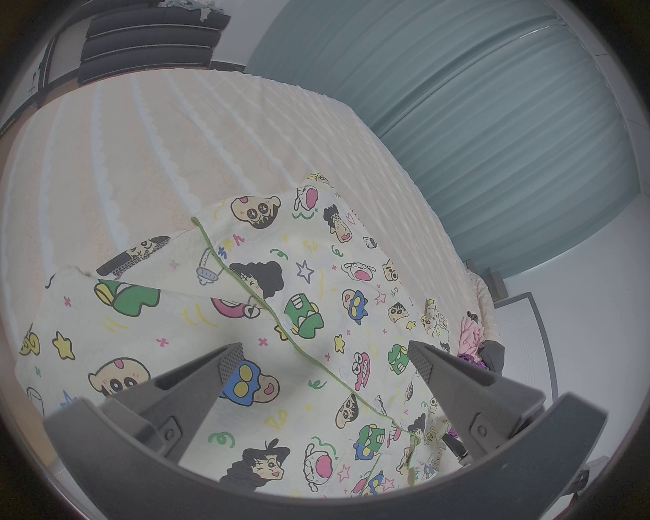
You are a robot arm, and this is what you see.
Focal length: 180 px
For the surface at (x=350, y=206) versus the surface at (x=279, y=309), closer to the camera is the surface at (x=279, y=309).
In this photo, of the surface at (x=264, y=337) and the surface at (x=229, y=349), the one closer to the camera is the surface at (x=229, y=349).
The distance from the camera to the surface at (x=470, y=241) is 1.238 m.
